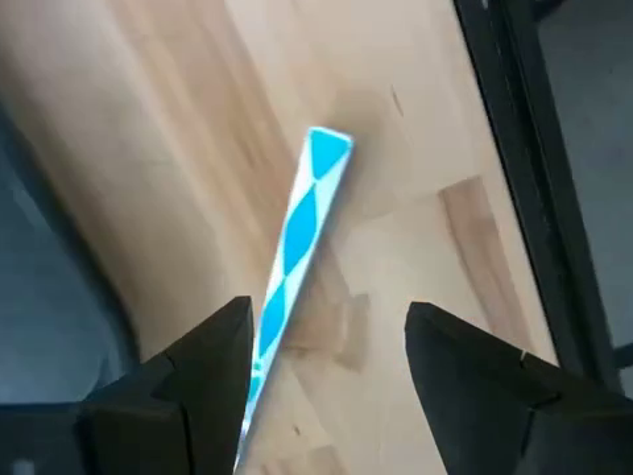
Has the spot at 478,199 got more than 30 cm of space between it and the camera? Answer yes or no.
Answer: no
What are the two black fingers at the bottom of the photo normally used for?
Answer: Grasping objects
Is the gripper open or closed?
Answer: The gripper is open.
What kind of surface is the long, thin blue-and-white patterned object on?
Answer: A wooden surface
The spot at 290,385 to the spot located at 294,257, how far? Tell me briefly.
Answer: Roughly 6 cm.
